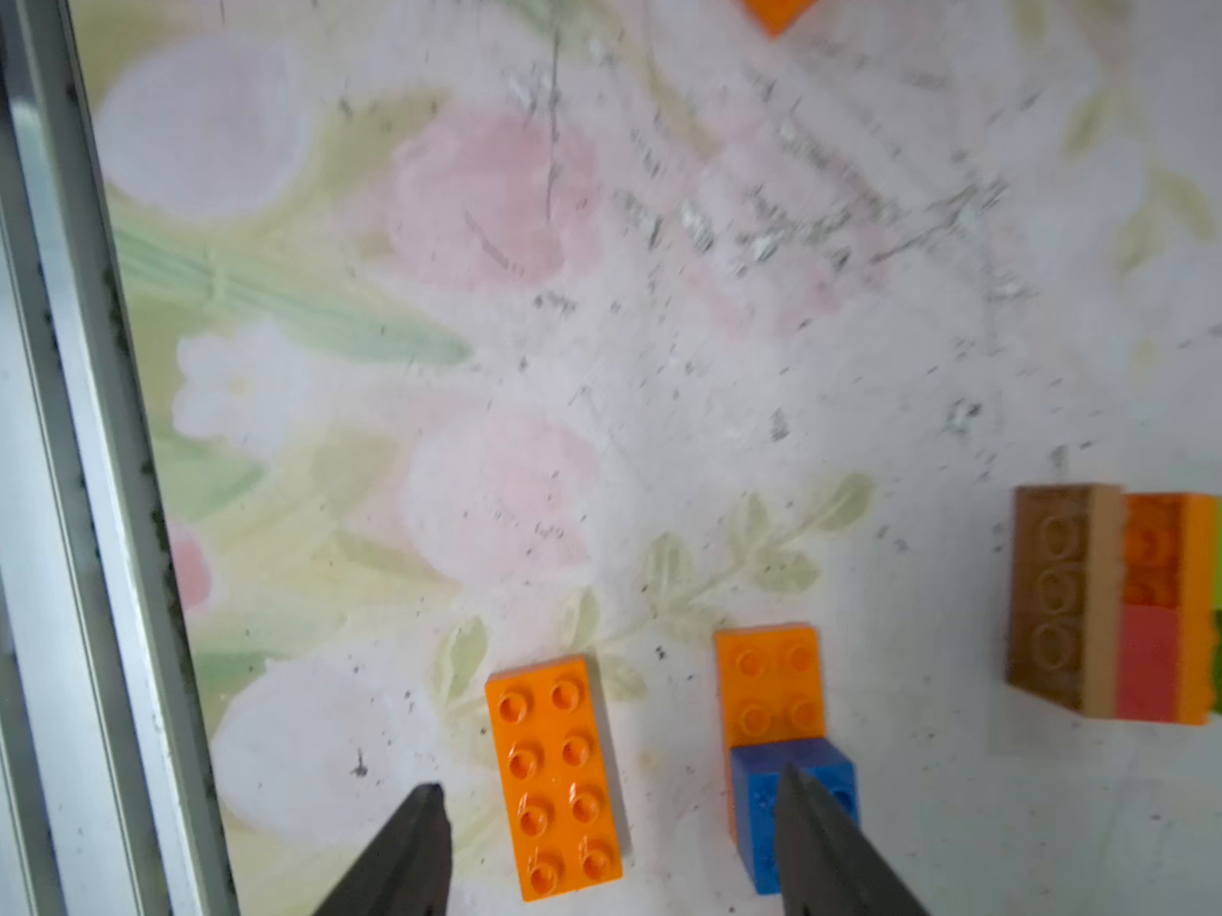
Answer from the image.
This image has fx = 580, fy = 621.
Q: Shifting the blue square lego brick at (756, 761) which way, left or right in the camera view, would widen the horizontal gap between it and the orange brick at (549, 750)?
A: right
Q: If the picture were reflected across its vertical centre line, is the orange brick at (549, 750) then to the left or right of the blue square lego brick at (756, 761)?
A: right
